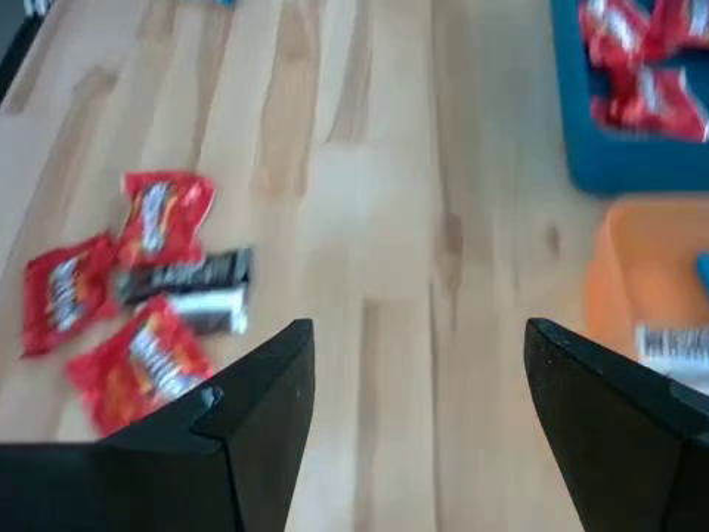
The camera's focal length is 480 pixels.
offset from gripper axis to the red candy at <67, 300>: left 8.4 inches, down 2.9 inches
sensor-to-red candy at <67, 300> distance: 11.9 inches
